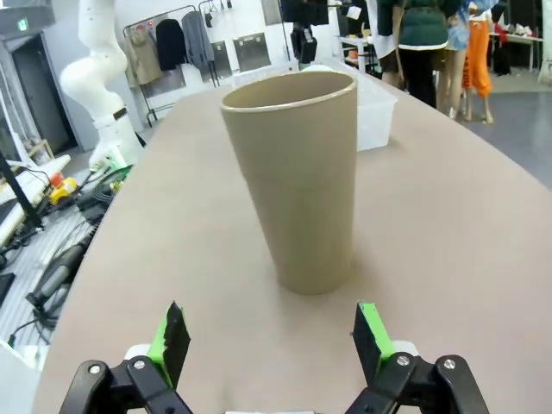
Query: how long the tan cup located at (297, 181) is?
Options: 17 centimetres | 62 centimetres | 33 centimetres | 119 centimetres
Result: 17 centimetres
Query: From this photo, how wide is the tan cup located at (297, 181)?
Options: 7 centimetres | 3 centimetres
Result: 7 centimetres
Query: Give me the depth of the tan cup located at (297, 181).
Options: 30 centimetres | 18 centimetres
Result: 18 centimetres
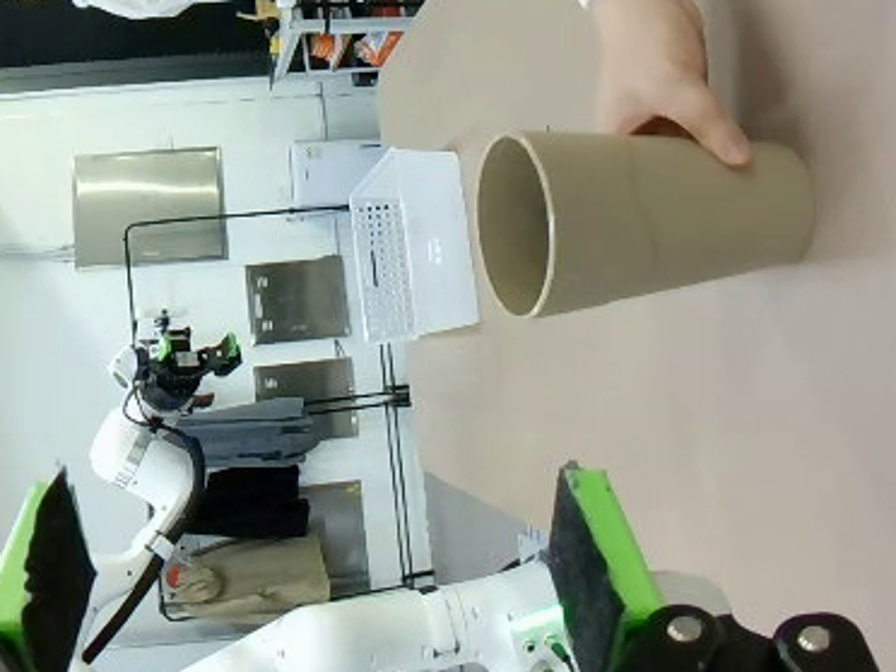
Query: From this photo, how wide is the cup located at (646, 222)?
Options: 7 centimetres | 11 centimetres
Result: 7 centimetres
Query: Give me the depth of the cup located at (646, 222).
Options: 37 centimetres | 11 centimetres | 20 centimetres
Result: 37 centimetres
